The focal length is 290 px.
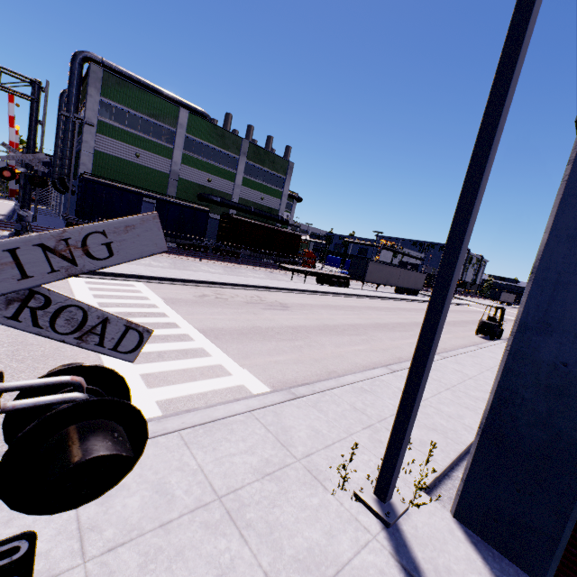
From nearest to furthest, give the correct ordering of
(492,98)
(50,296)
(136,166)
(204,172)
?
(50,296)
(492,98)
(136,166)
(204,172)

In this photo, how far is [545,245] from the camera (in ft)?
10.5

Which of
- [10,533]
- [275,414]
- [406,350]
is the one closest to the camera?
[10,533]

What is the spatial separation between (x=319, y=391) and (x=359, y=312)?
13351mm

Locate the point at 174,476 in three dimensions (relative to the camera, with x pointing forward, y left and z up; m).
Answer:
(3.40, 1.34, -2.22)

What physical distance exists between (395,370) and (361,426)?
381cm

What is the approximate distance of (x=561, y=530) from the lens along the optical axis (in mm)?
2977

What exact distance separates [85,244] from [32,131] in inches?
922

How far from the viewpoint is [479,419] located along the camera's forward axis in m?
6.62

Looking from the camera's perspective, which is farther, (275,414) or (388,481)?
(275,414)

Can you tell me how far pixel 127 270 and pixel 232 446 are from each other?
530 inches

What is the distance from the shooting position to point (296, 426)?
4.86 metres

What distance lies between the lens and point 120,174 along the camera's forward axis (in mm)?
29062

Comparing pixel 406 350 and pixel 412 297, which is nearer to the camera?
pixel 406 350

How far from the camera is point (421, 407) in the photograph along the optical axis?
21.6 ft

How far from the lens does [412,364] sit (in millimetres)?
3418

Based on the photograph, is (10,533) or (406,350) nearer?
(10,533)

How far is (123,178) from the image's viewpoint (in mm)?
29344

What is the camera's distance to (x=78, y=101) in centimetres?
2641

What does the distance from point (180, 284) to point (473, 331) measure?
68.7 ft

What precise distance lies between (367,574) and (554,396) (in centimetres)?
265

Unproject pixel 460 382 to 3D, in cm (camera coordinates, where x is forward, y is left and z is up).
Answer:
(884, -526, -289)

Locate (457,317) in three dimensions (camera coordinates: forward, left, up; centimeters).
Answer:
(2814, -1649, -286)
